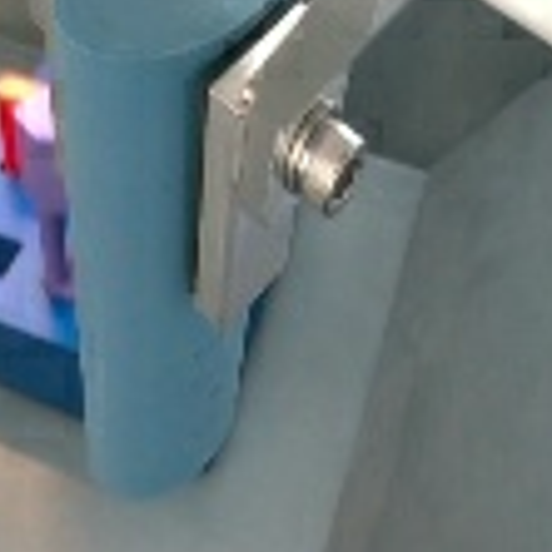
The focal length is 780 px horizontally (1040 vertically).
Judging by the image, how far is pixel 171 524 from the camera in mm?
464

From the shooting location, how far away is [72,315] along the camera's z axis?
486mm

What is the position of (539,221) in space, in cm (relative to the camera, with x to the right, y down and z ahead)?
(15.9, -2.4, 51.7)

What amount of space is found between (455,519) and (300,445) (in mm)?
131

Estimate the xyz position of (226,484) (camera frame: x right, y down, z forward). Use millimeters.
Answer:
(-31, 99, 487)

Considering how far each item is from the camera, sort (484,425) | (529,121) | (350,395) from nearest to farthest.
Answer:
(484,425), (350,395), (529,121)

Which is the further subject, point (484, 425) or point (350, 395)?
point (350, 395)

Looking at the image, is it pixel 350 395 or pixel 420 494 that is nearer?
pixel 420 494

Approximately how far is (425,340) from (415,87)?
0.206 meters

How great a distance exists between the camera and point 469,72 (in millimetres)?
657

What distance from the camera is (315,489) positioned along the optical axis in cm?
49.3

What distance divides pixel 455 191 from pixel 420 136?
0.068 meters

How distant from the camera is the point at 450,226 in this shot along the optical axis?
602 mm

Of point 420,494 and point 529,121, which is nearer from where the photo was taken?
point 420,494

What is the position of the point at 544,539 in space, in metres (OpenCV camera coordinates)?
(0.115, 0.086, 0.356)

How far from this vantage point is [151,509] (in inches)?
18.46

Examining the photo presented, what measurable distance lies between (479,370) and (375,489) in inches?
3.04

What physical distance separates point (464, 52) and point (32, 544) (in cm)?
43.6

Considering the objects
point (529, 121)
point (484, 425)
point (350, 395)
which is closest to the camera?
point (484, 425)

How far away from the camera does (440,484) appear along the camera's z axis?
0.427m

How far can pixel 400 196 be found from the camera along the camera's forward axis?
67.1 centimetres

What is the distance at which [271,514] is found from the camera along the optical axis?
47.8 centimetres

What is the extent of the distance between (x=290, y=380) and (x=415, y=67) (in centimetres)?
24.0
